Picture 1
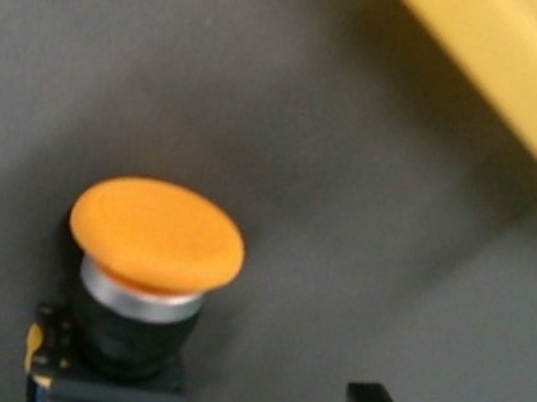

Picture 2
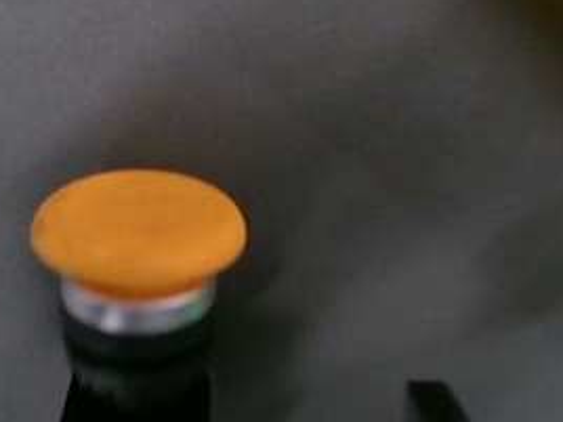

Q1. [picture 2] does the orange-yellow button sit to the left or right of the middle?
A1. left

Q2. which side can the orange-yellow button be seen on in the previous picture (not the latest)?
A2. left

